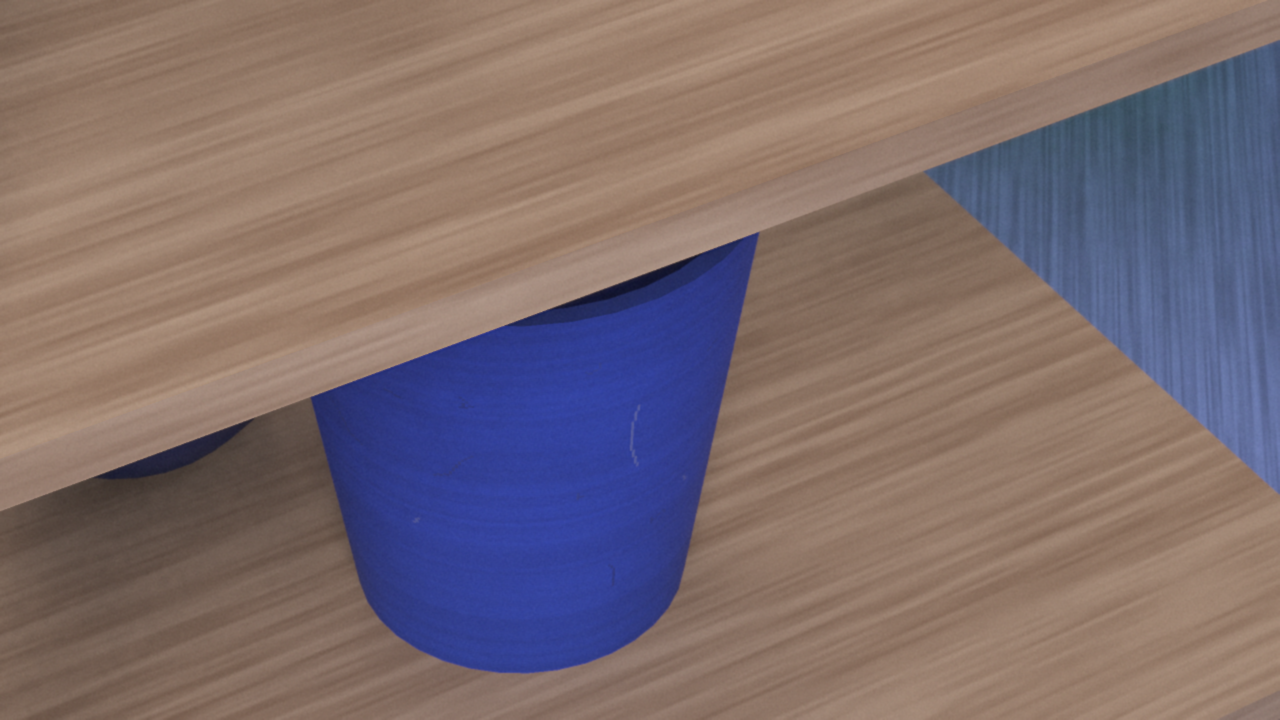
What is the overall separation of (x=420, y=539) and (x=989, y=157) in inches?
6.76

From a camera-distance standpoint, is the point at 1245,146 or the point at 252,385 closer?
the point at 252,385

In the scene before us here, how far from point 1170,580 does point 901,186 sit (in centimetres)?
10.6

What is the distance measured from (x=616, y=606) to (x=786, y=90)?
0.126 metres

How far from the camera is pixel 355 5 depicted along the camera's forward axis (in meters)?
0.397

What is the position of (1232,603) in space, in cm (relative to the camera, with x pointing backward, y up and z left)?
(-50.7, -3.7, -9.0)

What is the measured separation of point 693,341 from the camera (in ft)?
1.495

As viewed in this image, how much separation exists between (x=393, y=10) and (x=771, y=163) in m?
0.053

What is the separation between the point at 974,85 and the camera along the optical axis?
1.265 feet

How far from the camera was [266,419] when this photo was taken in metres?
0.537

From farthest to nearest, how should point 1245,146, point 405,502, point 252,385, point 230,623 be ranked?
1. point 1245,146
2. point 230,623
3. point 405,502
4. point 252,385

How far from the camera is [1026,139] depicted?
1.998 feet

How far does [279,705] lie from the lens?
0.489 metres

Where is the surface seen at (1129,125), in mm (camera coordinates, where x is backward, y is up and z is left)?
(-613, 43, -90)

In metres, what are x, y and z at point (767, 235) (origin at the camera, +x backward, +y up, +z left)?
(-0.575, 0.021, -0.022)

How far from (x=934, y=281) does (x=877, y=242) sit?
0.046 ft

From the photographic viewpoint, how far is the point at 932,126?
381 millimetres

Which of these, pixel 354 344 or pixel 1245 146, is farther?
pixel 1245 146

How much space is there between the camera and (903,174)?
0.383m

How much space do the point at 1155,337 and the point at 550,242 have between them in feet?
0.741

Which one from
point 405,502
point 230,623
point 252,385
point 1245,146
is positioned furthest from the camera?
point 1245,146

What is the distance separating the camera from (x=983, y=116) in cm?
38.4
